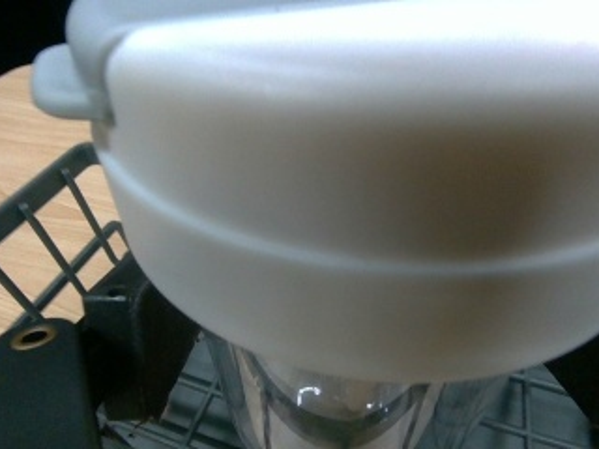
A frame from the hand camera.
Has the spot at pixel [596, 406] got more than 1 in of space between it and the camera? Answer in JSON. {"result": true}
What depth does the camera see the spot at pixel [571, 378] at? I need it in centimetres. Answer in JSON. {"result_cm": 7.6}
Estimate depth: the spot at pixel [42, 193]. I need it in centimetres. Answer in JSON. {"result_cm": 14.9}
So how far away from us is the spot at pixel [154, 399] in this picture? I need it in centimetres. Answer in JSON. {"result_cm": 7.6}
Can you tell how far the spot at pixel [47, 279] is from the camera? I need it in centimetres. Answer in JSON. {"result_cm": 24.4}
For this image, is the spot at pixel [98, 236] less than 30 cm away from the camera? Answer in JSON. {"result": true}
